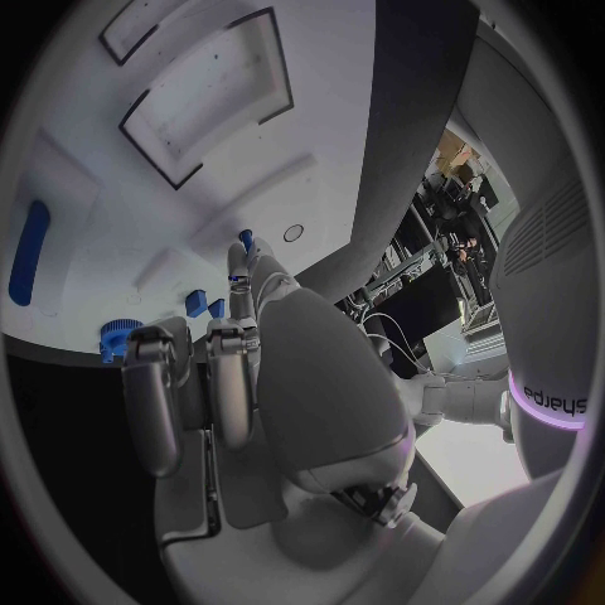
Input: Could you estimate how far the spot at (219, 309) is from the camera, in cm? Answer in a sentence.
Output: The spot at (219, 309) lies at roughly 19.8 cm from the camera.
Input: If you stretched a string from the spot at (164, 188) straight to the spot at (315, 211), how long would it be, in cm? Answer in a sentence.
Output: The direct distance between the spot at (164, 188) and the spot at (315, 211) works out to 13.1 cm.
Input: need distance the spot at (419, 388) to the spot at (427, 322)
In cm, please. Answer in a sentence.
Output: The vector from the spot at (419, 388) to the spot at (427, 322) has a length of 97.6 cm.
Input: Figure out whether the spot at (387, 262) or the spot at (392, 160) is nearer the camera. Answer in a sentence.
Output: Of the two, the spot at (392, 160) and the spot at (387, 262), the one nearest the camera is the spot at (392, 160).
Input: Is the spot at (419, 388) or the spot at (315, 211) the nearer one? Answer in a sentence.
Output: Of the spot at (315, 211) and the spot at (419, 388), the one nearer the lens is the spot at (315, 211).
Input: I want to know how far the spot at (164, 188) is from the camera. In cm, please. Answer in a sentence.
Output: The camera sees the spot at (164, 188) at a depth of 7.4 cm.
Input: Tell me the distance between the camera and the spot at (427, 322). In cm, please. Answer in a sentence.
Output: From where the picture was taken, the spot at (427, 322) is about 106.2 cm away.
